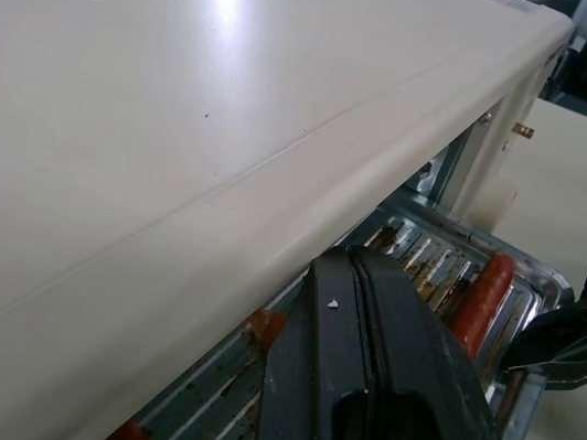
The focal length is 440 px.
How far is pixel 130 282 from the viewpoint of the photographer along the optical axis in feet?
0.240

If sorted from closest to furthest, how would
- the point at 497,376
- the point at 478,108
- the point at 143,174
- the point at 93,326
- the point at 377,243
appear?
the point at 93,326
the point at 143,174
the point at 478,108
the point at 497,376
the point at 377,243

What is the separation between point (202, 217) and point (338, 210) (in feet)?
0.094

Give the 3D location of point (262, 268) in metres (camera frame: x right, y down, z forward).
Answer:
(-0.006, 0.009, 0.081)

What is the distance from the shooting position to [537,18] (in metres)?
0.215

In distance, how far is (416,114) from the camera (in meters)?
0.125

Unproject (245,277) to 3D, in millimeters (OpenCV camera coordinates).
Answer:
(-9, 10, 79)

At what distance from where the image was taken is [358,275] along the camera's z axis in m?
0.085

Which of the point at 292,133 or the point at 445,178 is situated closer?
the point at 292,133

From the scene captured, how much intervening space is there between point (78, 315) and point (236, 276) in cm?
2.6

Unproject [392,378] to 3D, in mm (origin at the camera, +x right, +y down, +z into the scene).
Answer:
(13, 22, 59)

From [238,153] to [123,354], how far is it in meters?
0.052

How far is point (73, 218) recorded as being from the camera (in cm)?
8.1

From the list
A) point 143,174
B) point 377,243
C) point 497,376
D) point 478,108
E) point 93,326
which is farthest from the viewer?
point 377,243

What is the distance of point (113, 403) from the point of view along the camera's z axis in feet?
0.213

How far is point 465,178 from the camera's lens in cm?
24.2

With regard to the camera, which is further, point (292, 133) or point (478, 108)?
point (478, 108)

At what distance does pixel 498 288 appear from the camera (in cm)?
20.2

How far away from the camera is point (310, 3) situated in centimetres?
18.2

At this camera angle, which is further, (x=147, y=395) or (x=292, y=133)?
(x=292, y=133)

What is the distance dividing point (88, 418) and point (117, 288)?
0.020 m

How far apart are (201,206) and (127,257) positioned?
0.70 inches
